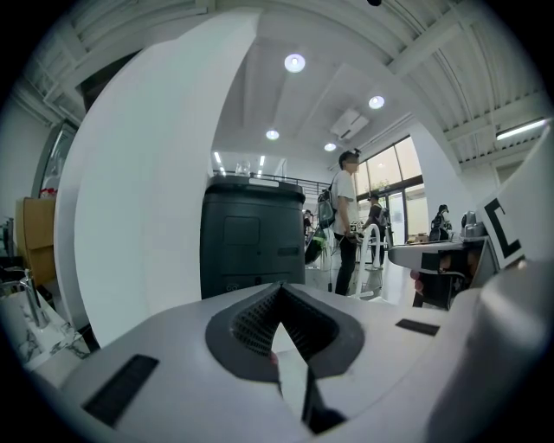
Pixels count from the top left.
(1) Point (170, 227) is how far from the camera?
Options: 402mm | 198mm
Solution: 198mm
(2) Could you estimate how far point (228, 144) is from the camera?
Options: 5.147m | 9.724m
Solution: 5.147m
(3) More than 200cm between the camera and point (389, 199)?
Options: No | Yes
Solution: Yes
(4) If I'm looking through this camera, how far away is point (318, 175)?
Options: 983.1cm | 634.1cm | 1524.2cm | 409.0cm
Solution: 634.1cm
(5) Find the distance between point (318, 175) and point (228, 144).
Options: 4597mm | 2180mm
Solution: 4597mm
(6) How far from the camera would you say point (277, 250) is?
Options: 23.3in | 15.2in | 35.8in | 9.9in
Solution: 23.3in
